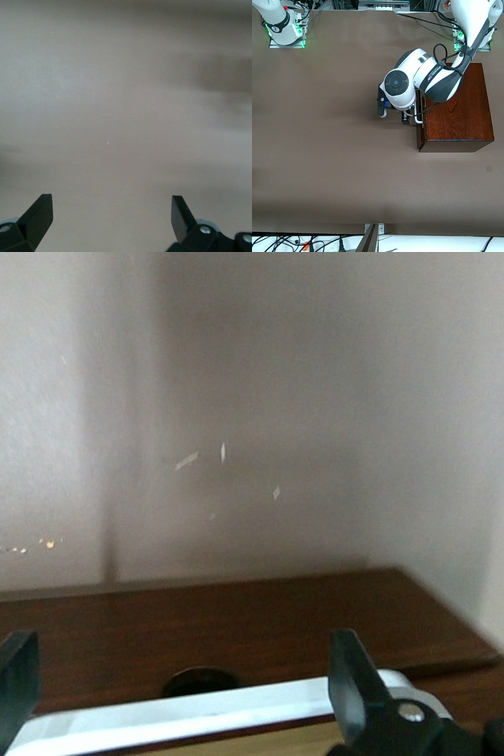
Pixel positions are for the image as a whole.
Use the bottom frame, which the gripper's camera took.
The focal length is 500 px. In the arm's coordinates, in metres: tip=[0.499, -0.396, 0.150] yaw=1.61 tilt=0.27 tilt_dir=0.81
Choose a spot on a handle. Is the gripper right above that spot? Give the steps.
Handle: at (188, 717)
Spot straight below the gripper: (150, 487)
Offset right in the image ~ 0.002 m
Offset up in the image ~ -0.038 m
Image right, in the arm's axes = (cos(yaw), sin(yaw)) = (cos(1.61), sin(1.61)) = (-0.039, 0.999)
Image up, in the arm's axes = (-sin(yaw), cos(yaw)) = (-0.999, -0.039)
Move = offset right * image right + offset up * image up = 0.002 * (-0.039, 0.999) + (-0.038) * (-0.999, -0.039) = (0.038, 0.003) m
New position = tip + move = (0.499, -0.396) + (0.038, 0.003) = (0.537, -0.393) m
Length of the move = sqrt(0.038**2 + 0.003**2) = 0.038 m
Lined up (within 0.02 m)? 0.038 >= 0.02, so no
